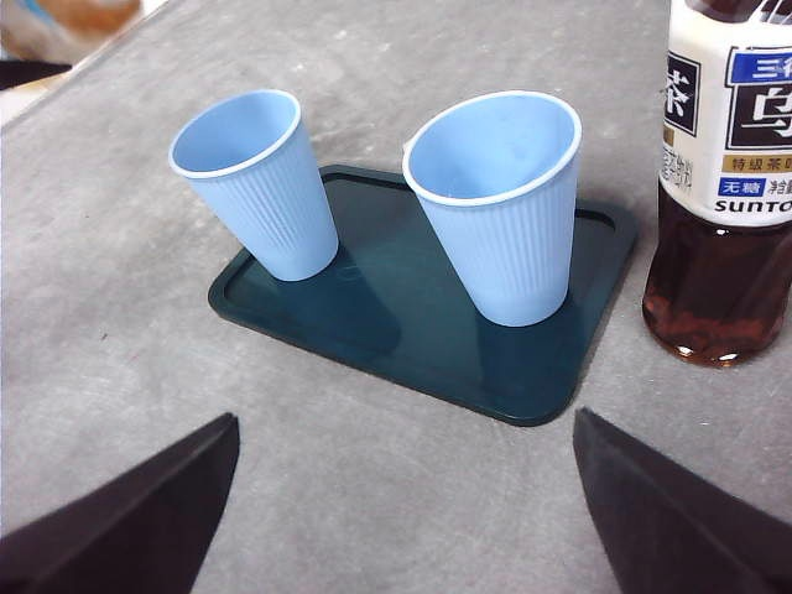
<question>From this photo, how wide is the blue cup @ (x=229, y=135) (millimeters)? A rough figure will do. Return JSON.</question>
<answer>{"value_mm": 69}</answer>
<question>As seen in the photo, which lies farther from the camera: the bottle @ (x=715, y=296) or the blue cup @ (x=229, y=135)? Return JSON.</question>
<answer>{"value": "blue cup"}</answer>
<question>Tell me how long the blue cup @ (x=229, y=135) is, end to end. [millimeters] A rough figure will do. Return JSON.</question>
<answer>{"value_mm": 122}</answer>
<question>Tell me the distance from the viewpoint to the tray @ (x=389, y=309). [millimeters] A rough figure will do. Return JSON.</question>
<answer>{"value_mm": 361}</answer>
